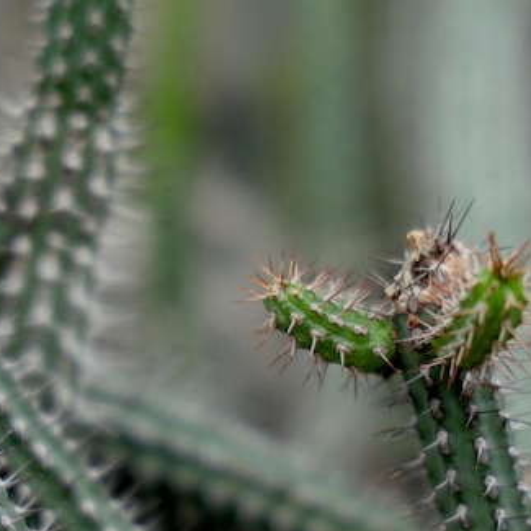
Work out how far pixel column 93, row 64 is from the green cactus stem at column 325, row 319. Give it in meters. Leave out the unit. 0.152
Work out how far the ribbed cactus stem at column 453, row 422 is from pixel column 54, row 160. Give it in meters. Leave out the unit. 0.169
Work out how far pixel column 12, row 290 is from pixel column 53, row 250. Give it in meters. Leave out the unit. 0.017
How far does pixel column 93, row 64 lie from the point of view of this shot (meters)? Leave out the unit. 0.518
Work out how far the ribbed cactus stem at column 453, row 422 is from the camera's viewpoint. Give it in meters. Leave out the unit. 0.405
